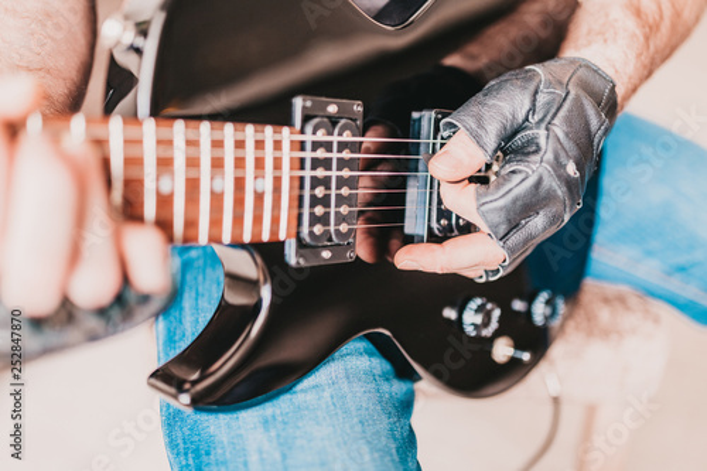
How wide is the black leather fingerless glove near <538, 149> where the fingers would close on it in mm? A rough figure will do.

90

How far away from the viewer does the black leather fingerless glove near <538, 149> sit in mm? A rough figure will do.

377

